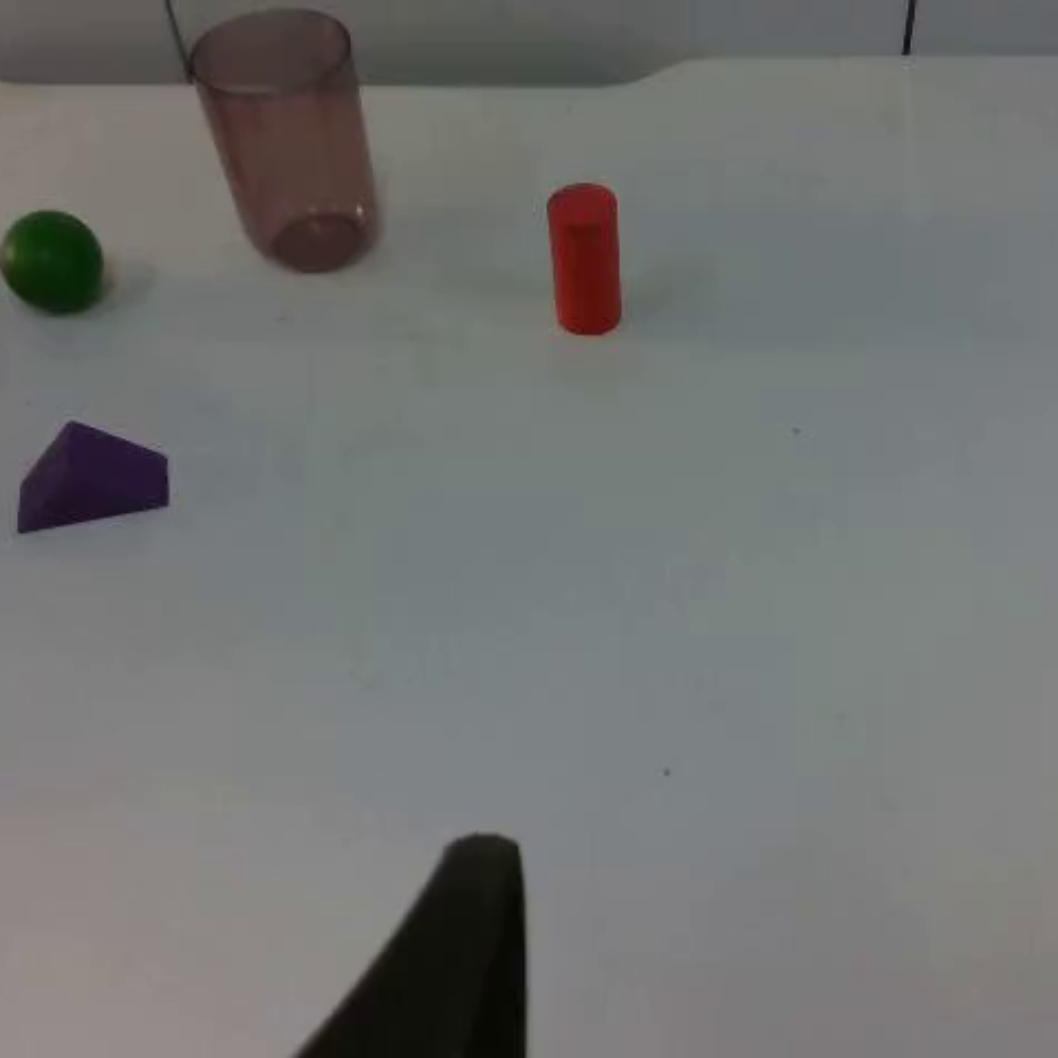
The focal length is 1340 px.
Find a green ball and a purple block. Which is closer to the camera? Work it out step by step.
Green ball: pixel (51, 258), depth ≈ 60.0 cm
Purple block: pixel (91, 474), depth ≈ 52.4 cm
Comparison: 52.4 < 60.0
Closer to the camera: purple block
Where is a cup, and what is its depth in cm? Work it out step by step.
Position in the image: (272, 71)
Opposite edges: (221, 154), (364, 129)
Span in pixels = sqrt((364 - 221)^2 + (154 - 129)^2) = 145 px
Physical span ≈ 6.3 cm
Distance = focal length * physical span / span in pixels = 1340 * 6.3 / 145 = 58.2 cm
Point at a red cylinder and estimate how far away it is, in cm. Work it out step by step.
Position in the image: (580, 210)
Opposite edges: (580, 183), (588, 333)
Span in pixels = sqrt((588 - 580)^2 + (333 - 183)^2) = 150 px
Physical span ≈ 6.4 cm
Distance = focal length * physical span / span in pixels = 1340 * 6.4 / 150 = 57.2 cm
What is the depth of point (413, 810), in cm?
44.2
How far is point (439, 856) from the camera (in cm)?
43.1
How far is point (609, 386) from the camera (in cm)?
57.4
